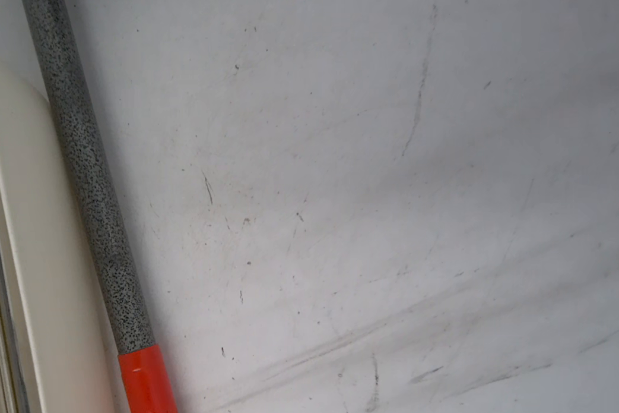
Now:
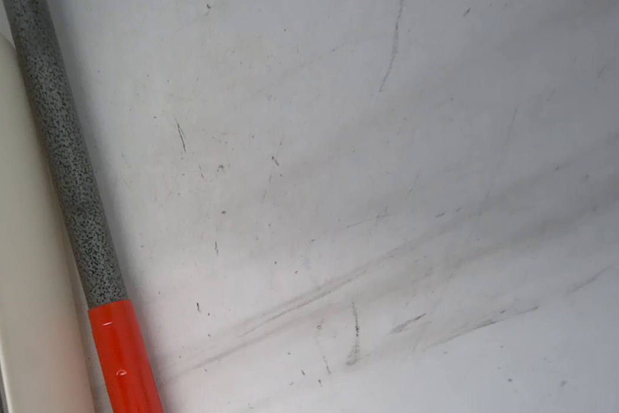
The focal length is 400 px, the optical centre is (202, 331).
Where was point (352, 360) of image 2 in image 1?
[372, 407]
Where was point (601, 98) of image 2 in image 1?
[614, 172]
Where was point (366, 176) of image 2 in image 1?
[388, 235]
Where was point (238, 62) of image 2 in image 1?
[265, 122]
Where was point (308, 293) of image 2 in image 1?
[330, 342]
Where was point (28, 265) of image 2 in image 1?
[65, 318]
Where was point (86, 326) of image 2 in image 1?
[115, 368]
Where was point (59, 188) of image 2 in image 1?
[92, 239]
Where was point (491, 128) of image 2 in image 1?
[508, 195]
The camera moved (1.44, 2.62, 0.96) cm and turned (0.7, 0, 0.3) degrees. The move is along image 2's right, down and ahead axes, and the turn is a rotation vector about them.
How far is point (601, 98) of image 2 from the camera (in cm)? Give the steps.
Same point in image 1: (614, 172)
Lens distortion: small, but non-square pixels can throw off triangulation
Depth ≈ 16.5 cm
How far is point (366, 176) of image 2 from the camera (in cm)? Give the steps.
Same point in image 1: (388, 235)
Lens distortion: small, but non-square pixels can throw off triangulation
Depth ≈ 19.2 cm
